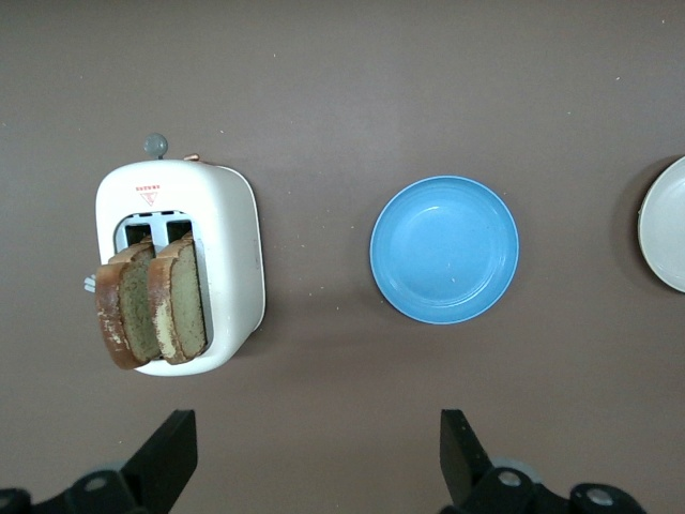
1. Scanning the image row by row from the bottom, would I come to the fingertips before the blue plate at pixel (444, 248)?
Yes.
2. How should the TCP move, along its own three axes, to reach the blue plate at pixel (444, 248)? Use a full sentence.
To land the fingertips on the blue plate, translate the gripper 14.4 cm to the right, 4.4 cm up and 40.6 cm forward.
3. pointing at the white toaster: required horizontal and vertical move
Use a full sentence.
Pointing the fingers straight at the white toaster calls for a shift of 10.9 cm to the left and 6.5 cm up.
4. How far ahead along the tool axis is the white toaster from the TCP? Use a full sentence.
For the fingertips to be even with the white toaster, the arm must advance 27.5 cm.
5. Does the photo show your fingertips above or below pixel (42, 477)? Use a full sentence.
In the photo, the fingertips are above pixel (42, 477).
